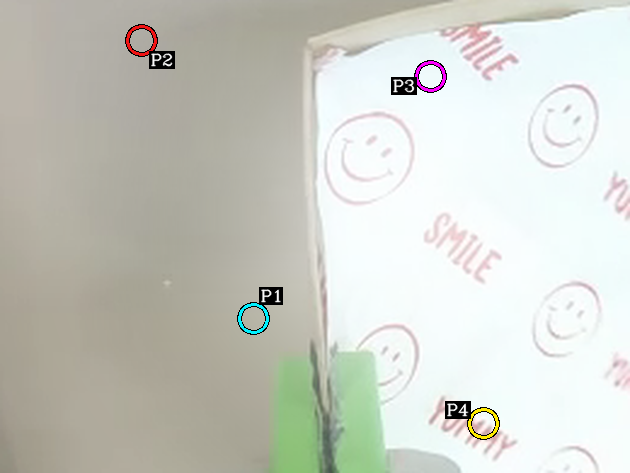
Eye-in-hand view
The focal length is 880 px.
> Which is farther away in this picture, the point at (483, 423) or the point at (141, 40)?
The point at (141, 40).
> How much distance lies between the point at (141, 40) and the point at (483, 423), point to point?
14.2 centimeters.
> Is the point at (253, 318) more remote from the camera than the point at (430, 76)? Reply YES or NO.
YES.
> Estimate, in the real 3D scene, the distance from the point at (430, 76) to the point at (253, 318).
12.9 centimeters.
